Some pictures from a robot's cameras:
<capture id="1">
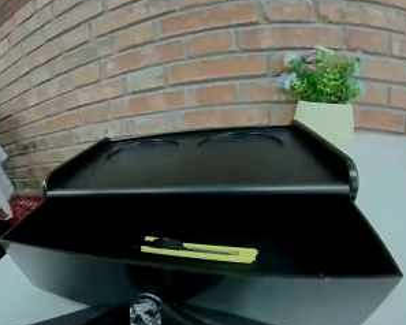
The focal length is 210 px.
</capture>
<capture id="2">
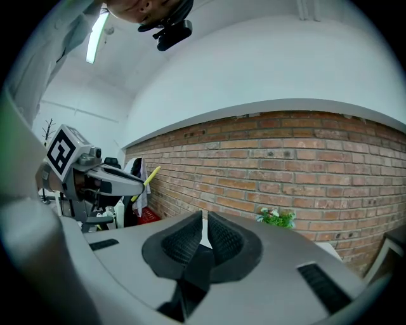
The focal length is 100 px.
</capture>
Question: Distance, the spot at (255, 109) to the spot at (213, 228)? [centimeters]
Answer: 60.2 centimetres

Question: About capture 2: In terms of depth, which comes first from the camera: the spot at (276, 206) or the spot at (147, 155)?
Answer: the spot at (276, 206)

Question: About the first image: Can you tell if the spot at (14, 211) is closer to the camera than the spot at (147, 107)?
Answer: no

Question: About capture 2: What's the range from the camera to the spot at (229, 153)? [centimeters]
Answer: 60.3 centimetres

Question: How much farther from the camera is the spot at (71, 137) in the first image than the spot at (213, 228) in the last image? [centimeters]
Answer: 56.1 centimetres

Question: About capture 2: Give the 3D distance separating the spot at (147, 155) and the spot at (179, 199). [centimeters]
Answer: 89.9 centimetres

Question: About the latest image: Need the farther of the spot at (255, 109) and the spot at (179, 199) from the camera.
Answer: the spot at (179, 199)

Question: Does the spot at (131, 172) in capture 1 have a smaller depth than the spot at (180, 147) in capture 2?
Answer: yes

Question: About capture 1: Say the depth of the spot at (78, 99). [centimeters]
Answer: 59.0 centimetres

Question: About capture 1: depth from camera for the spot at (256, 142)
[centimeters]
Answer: 21.9 centimetres

